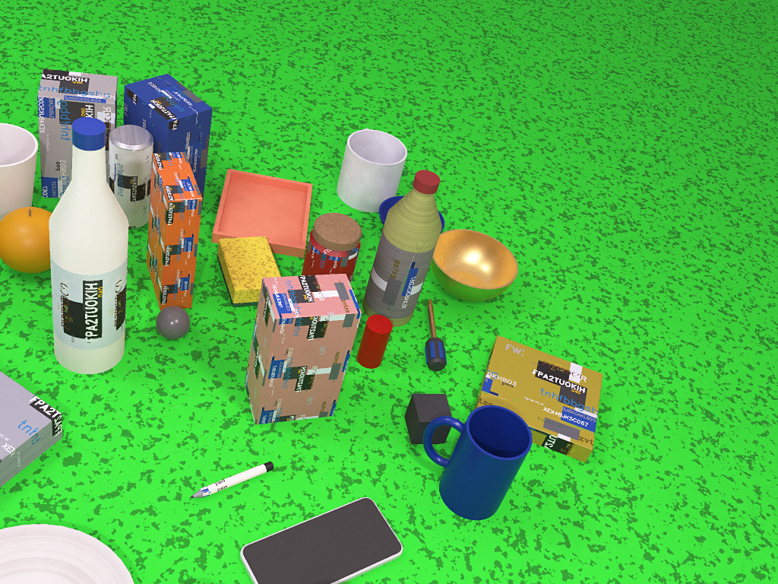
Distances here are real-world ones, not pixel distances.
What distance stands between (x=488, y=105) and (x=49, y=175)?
2.676 feet

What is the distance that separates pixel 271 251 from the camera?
1157mm

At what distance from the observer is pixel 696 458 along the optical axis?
3.599 ft

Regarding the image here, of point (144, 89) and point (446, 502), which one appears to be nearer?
point (446, 502)

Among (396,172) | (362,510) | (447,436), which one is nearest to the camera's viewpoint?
(362,510)

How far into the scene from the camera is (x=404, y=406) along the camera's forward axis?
41.44 inches

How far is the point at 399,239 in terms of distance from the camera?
3.465 ft

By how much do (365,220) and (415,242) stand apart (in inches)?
10.29

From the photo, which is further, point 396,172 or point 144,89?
point 396,172

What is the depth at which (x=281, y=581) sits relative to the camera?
2.771ft

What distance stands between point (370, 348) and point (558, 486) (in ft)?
0.887

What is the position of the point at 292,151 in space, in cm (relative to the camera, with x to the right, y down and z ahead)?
(-15.1, -22.0, 138.9)

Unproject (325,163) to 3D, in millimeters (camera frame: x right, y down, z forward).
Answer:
(-100, -202, 1386)

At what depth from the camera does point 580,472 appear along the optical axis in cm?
103.8

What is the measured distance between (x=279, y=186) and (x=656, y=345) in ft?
1.933

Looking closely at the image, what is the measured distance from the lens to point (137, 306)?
3.527ft

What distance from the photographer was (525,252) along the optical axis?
133.1 cm
